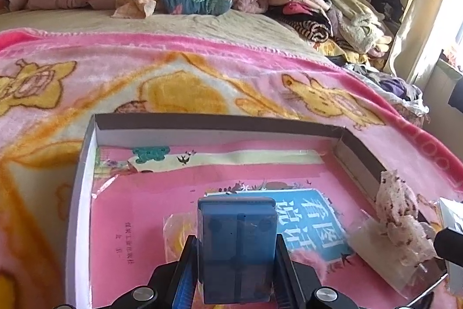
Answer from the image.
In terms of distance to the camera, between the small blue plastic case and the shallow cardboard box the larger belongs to the shallow cardboard box.
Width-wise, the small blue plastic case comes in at 0.029m.
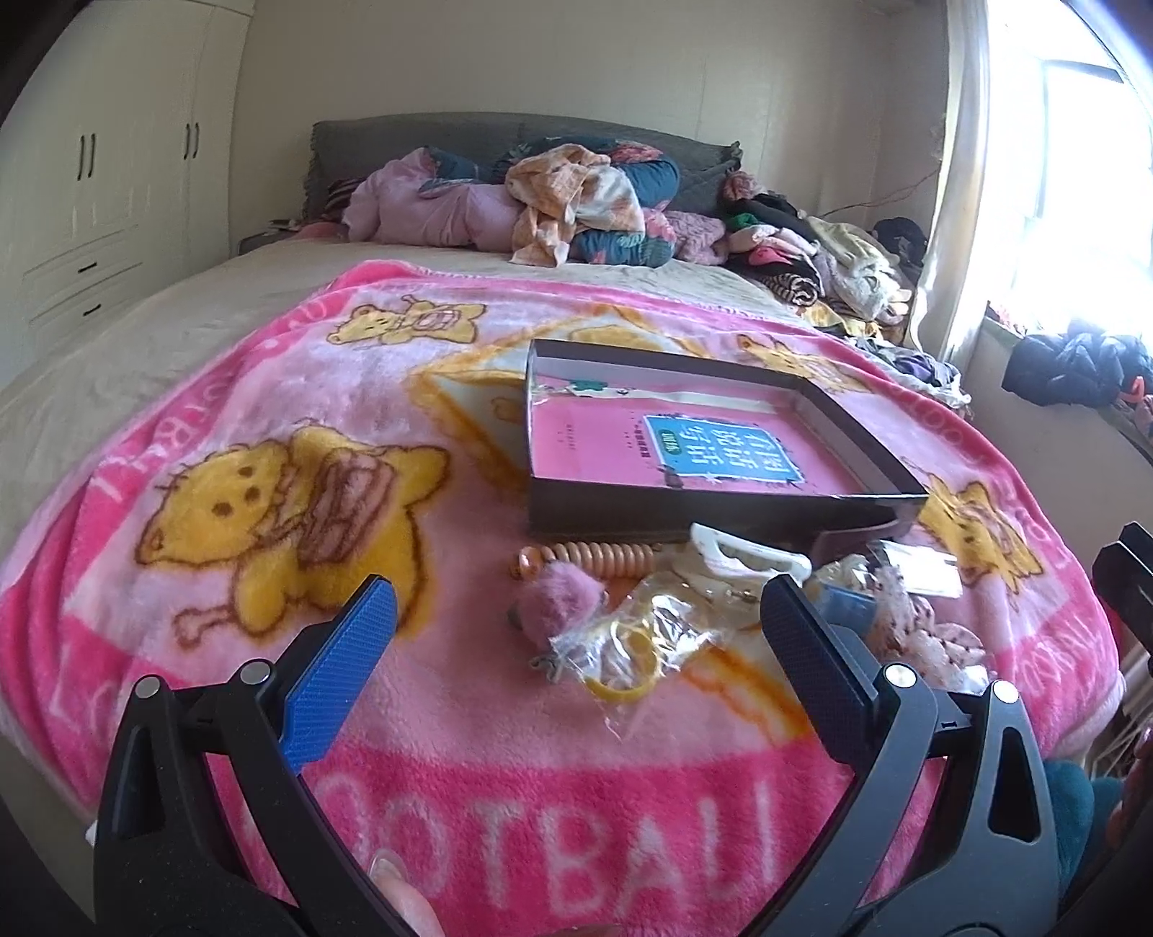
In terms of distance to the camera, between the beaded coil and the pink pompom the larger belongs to the beaded coil.
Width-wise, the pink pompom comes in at 0.037m.
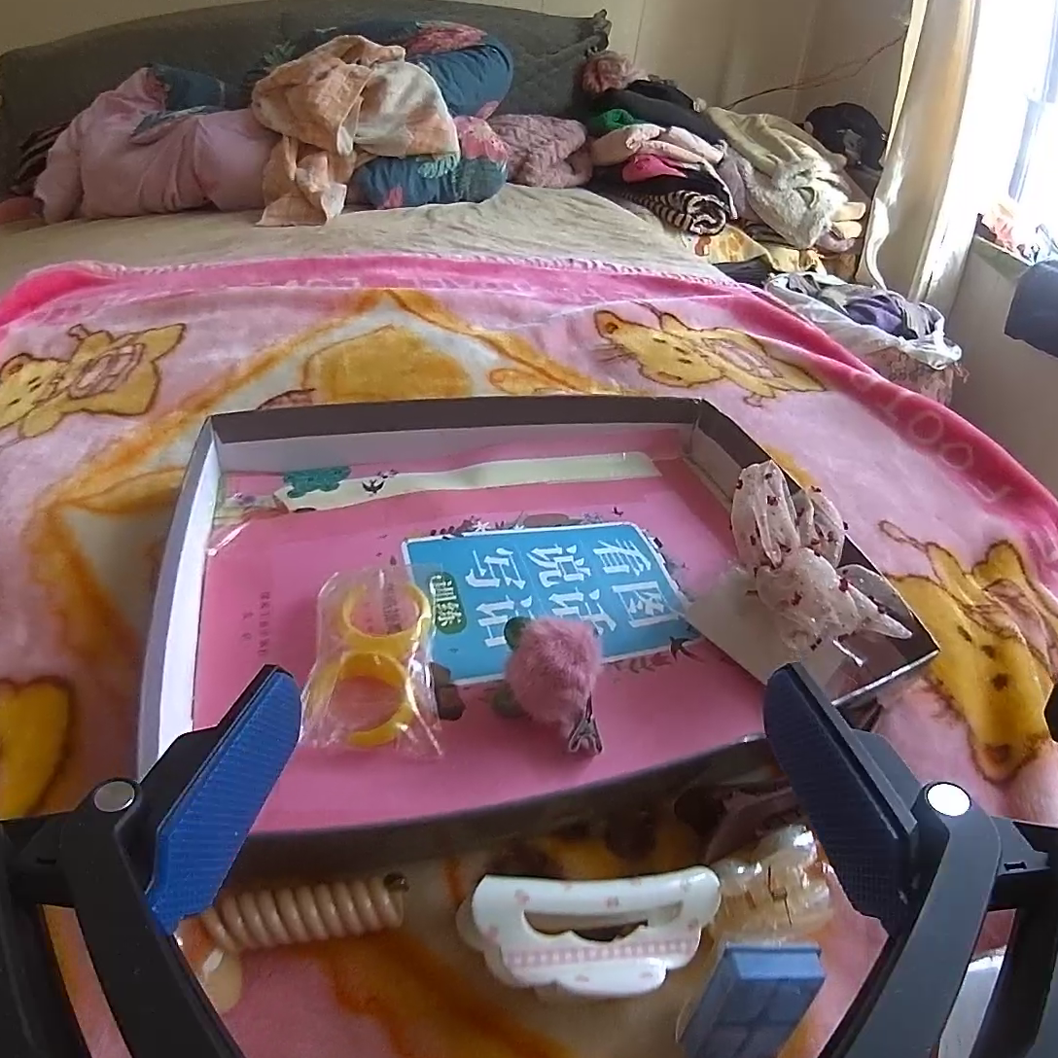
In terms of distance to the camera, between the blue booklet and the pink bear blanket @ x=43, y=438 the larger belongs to the pink bear blanket.
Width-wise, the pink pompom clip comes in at 0.031m.
